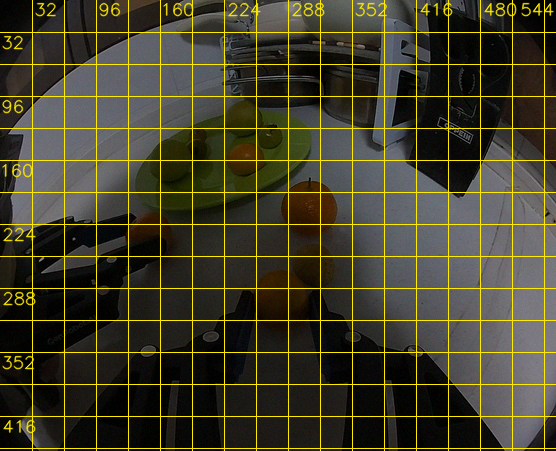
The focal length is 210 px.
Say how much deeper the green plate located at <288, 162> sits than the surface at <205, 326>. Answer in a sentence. Behind the surface at <205, 326>, at a greater camera distance, sits the green plate located at <288, 162>, by 6.6 centimeters.
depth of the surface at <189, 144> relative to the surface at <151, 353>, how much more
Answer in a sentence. The surface at <189, 144> is farther from the camera than the surface at <151, 353> by 16.4 centimeters.
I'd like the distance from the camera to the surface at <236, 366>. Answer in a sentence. The surface at <236, 366> has a depth from the camera of 6.8 centimeters.
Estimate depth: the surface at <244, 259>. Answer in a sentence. The surface at <244, 259> is at a depth of 15.6 centimeters.
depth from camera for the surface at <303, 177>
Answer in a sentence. The distance between the lens and the surface at <303, 177> is 20.8 centimeters.
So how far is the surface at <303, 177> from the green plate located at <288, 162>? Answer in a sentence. The straight-line distance between the surface at <303, 177> and the green plate located at <288, 162> is 2.4 centimeters.
